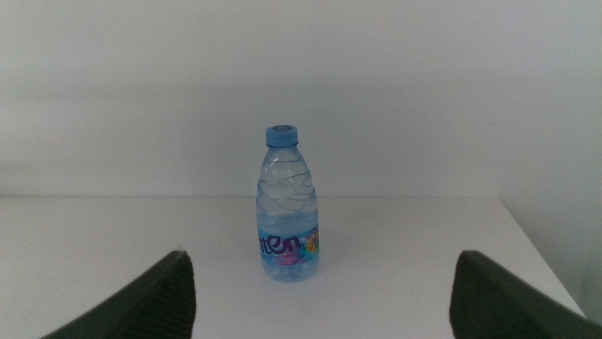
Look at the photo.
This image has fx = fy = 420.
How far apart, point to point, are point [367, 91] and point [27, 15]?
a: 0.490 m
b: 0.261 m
a
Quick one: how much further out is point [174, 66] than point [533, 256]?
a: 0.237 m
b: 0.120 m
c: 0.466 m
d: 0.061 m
b
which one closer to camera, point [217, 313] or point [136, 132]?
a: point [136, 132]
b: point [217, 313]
b
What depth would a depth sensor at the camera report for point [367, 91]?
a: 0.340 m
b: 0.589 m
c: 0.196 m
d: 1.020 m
b
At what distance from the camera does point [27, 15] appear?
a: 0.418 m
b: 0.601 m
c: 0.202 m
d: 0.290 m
b
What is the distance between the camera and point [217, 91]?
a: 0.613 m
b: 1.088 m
a
